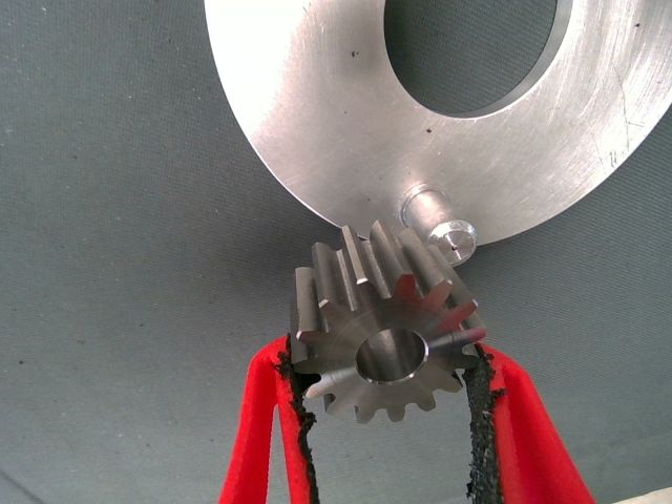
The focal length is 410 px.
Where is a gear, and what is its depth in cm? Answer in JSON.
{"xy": [385, 322], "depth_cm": 8.2}
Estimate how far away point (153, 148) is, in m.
0.115
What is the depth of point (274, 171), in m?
0.116
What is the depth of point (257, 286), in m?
0.143
